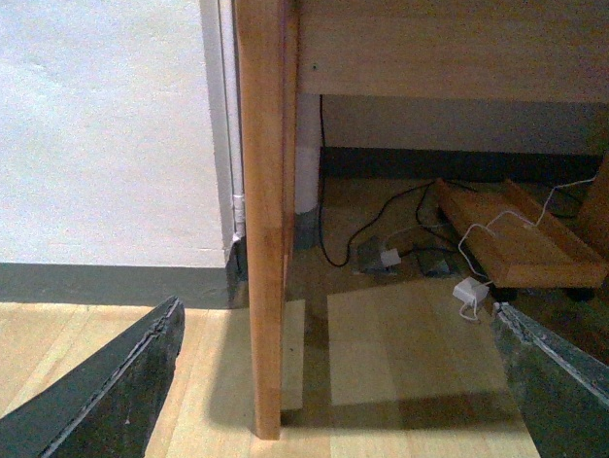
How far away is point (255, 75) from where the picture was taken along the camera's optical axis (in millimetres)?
313

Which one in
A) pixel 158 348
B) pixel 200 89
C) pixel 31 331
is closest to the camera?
pixel 158 348

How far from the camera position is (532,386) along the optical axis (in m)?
0.086

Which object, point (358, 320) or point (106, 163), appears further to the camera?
point (358, 320)

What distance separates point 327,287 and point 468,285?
33.0 centimetres

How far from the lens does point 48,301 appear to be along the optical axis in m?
0.829

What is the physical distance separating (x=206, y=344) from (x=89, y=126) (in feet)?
1.462

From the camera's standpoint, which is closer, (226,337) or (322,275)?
(226,337)

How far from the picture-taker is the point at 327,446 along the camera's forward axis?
0.587m

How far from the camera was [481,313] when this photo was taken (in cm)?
85.7

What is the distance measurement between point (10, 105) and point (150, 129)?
0.217 m

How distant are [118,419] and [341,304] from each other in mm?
815

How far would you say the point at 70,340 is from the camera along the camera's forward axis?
29.85 inches

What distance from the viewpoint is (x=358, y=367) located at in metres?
0.718

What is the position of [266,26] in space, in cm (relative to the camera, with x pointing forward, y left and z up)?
(30.2, 2.9, 15.7)

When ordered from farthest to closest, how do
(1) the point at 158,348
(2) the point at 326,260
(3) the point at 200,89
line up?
(2) the point at 326,260
(3) the point at 200,89
(1) the point at 158,348

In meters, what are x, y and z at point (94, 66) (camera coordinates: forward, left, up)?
(0.583, 0.318, 0.246)

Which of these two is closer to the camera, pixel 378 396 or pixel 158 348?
pixel 158 348

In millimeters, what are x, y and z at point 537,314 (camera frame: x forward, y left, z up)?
(880, -533, -196)

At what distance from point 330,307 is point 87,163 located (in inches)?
21.75

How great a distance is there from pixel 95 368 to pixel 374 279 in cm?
90.8

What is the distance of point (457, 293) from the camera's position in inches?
35.29

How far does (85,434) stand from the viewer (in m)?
0.064
